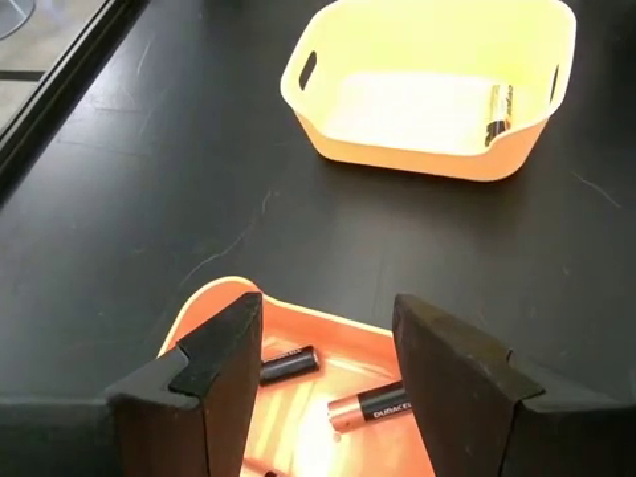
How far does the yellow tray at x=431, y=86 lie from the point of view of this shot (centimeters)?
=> 29.8 cm
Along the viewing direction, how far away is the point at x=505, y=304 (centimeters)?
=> 22.6 cm
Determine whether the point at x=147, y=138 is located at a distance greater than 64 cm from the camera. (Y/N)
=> N
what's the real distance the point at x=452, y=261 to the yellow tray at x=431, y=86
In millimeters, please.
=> 129 mm
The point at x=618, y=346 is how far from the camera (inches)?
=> 8.1 in
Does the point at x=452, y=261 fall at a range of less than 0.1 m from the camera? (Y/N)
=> N
